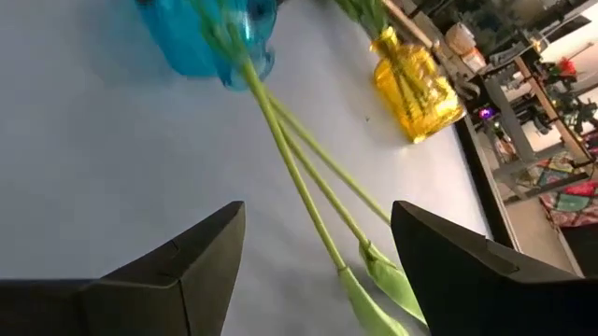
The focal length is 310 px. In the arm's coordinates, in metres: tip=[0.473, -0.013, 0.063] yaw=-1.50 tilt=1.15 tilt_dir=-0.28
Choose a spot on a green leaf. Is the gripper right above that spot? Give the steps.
Green leaf: pixel (372, 323)
Spot straight below the gripper: (238, 267)
Offset right in the picture ≈ 0.070 m
Offset up in the picture ≈ -0.019 m
Picture right, in the arm's axes = (cos(yaw), sin(yaw)) = (cos(-1.50), sin(-1.50)) = (0.071, -0.997)
Picture up, in the arm's axes = (-sin(yaw), cos(yaw)) = (0.997, 0.071)
Move = offset right · picture right + offset up · picture up = 0.070 · (0.071, -0.997) + (-0.019) · (0.997, 0.071) = (-0.014, -0.071) m
Goal = tip + move = (0.473, -0.013) + (-0.014, -0.071) = (0.459, -0.084) m
Distance to move = √((-0.014)² + (-0.071)²) = 0.072 m
Lined up (within 0.02 m)? 0.072 ≥ 0.02, so no
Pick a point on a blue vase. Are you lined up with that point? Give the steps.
Blue vase: pixel (171, 18)
Spot straight below the gripper: (238, 267)
Offset right in the picture ≈ -0.073 m
Offset up in the picture ≈ 0.089 m
Picture right, in the arm's axes = (cos(yaw), sin(yaw)) = (cos(-1.50), sin(-1.50)) = (0.071, -0.997)
Picture up, in the arm's axes = (-sin(yaw), cos(yaw)) = (0.997, 0.071)
Move = offset right · picture right + offset up · picture up = -0.073 · (0.071, -0.997) + 0.089 · (0.997, 0.071) = (0.084, 0.079) m
Goal = tip + move = (0.473, -0.013) + (0.084, 0.079) = (0.557, 0.066) m
Distance to move = √(0.084² + 0.079²) = 0.115 m
Lined up (within 0.02 m)? 0.115 ≥ 0.02, so no
